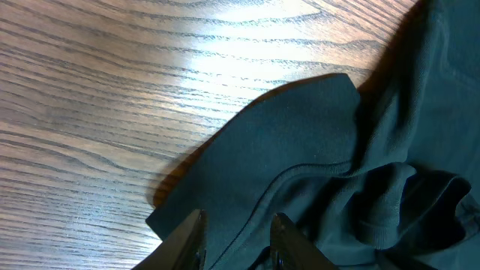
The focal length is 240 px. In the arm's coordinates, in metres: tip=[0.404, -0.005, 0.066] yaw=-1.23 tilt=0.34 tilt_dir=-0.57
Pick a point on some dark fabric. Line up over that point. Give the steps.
Dark fabric: at (332, 160)
Spot straight below the gripper: (211, 162)
Gap right in the picture ~ 0.078 m
Gap up in the picture ~ 0.001 m
Picture right, in the arm's axes = (cos(yaw), sin(yaw)) = (cos(-1.23), sin(-1.23)) = (0.334, -0.942)
Picture up, in the arm's axes = (-sin(yaw), cos(yaw)) = (0.942, 0.334)
Move = gap right * picture right + gap up * picture up = 0.078 * (0.334, -0.942) + 0.001 * (0.942, 0.334) = (0.027, -0.073) m
New position = tip + move = (0.404, -0.005) + (0.027, -0.073) = (0.431, -0.078) m
Length of the move = sqrt(0.027**2 + (-0.073)**2) = 0.078 m
Lined up already (within 0.02 m)? 0.078 >= 0.02, so no
